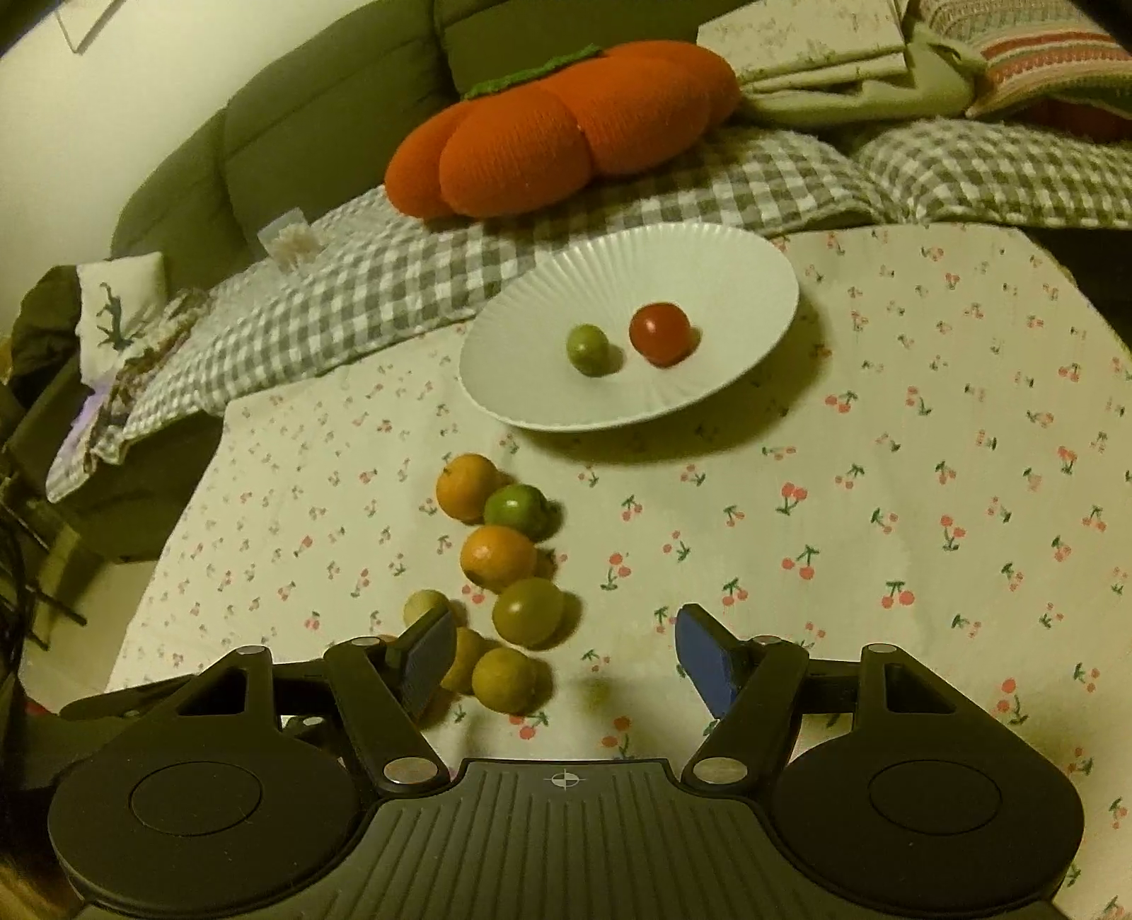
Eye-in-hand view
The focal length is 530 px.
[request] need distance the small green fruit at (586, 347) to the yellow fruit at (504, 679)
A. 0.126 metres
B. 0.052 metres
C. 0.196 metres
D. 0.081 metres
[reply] C
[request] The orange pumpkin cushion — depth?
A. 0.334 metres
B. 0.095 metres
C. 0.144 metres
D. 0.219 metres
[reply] A
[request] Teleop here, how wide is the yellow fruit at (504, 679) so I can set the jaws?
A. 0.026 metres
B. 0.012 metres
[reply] A
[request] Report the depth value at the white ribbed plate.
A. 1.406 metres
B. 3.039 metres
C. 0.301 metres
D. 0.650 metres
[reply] C
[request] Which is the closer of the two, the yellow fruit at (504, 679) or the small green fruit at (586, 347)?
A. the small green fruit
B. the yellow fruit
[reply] B
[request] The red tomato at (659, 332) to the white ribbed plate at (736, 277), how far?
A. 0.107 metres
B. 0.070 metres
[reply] B
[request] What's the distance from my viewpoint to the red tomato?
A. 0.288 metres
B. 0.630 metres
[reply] A
